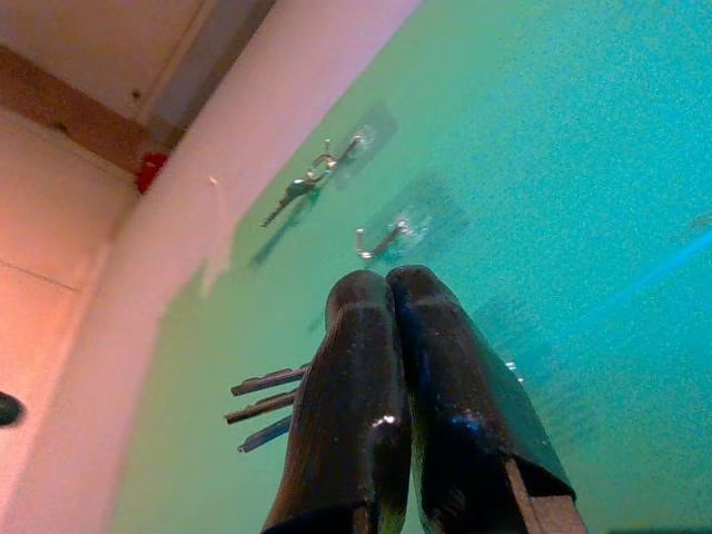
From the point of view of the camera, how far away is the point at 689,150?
0.413 ft

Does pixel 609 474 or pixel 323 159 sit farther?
pixel 323 159

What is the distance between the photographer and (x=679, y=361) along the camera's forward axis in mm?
106

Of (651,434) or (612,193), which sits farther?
(612,193)

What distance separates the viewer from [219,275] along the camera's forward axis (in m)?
0.392

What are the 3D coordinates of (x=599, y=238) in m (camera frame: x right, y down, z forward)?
(0.073, -0.007, 0.134)

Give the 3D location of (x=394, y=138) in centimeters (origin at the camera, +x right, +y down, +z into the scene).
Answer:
(2.3, -7.2, 26.1)

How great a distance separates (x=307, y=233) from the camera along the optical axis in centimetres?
29.0

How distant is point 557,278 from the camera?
0.455ft

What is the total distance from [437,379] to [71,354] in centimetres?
97.5

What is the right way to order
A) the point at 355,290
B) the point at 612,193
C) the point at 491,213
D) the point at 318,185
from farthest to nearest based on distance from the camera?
the point at 318,185
the point at 491,213
the point at 612,193
the point at 355,290

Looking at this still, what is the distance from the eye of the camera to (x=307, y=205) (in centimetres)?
31.0

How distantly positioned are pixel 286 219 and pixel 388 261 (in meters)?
0.140

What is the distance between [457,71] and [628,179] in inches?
5.29

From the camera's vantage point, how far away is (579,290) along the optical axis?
0.132m

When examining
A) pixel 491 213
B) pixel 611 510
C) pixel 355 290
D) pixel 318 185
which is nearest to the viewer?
pixel 355 290

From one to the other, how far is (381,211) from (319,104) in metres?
0.205

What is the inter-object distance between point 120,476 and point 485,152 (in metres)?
0.376

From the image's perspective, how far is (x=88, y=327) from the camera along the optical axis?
2.764ft

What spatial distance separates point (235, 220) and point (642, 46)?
13.82 inches

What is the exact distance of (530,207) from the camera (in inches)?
6.28

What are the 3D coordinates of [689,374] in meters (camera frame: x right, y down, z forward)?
(0.077, 0.026, 0.103)

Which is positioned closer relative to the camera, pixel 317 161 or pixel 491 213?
pixel 491 213
